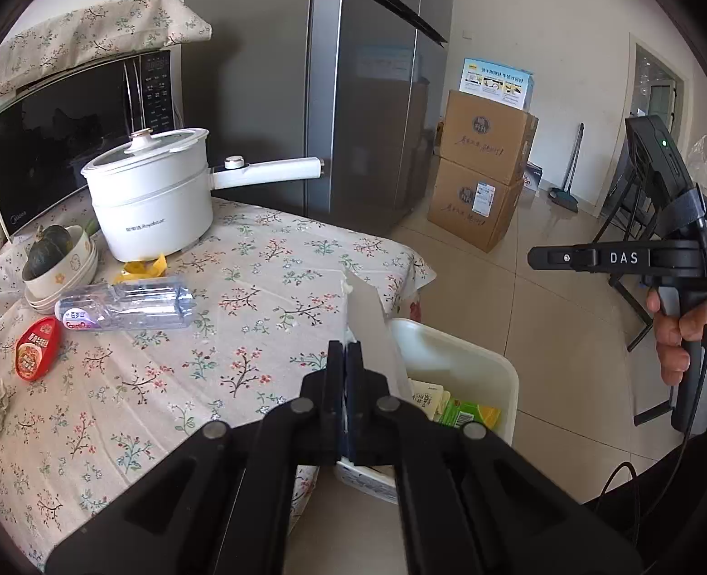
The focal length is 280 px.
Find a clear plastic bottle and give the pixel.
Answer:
(125,307)

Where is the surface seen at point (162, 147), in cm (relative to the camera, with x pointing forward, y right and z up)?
(28.0, -26.2, 19.2)

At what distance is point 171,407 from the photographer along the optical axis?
0.698 ft

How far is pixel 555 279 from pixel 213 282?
125.1cm

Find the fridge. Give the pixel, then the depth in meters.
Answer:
(370, 108), 0.552 meters

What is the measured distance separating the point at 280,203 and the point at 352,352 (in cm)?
62.6

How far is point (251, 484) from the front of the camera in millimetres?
48

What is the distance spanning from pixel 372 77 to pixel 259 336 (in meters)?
0.587

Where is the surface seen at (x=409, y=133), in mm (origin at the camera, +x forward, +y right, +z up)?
(819, 190, 514)

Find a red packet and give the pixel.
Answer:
[36, 348]

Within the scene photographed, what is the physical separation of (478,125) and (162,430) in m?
1.185

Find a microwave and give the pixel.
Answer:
(61, 144)

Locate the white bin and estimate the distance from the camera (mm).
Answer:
[465, 357], 375 mm

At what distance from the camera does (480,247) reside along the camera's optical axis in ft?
3.554

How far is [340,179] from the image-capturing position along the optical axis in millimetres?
584

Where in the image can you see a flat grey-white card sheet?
(370, 321)

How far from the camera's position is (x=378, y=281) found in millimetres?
378

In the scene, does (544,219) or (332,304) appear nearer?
(332,304)

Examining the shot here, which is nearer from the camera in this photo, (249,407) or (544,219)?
(249,407)

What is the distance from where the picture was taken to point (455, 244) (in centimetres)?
108.6

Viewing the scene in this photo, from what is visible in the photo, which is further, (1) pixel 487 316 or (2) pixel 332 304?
(1) pixel 487 316

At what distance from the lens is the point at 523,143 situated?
0.779 meters

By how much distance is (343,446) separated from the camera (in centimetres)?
7.3
